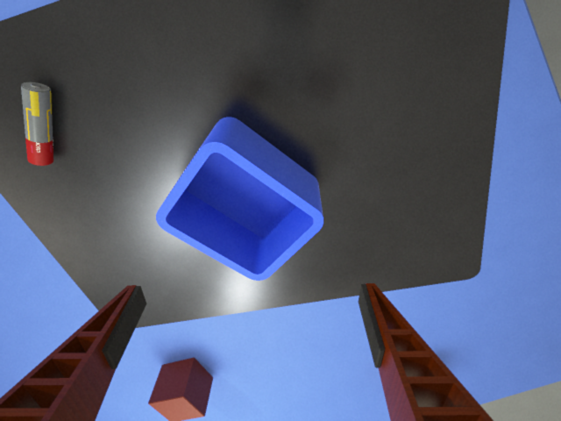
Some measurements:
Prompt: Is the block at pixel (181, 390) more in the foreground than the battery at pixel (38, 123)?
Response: Nope.

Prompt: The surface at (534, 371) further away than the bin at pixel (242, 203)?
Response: Yep.

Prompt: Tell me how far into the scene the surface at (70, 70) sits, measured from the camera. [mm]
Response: 244 mm.

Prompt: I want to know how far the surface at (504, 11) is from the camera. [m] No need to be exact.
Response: 0.21 m.

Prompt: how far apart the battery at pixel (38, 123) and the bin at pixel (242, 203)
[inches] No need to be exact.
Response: 7 in.

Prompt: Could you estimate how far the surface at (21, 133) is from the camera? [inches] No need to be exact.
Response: 11 in.

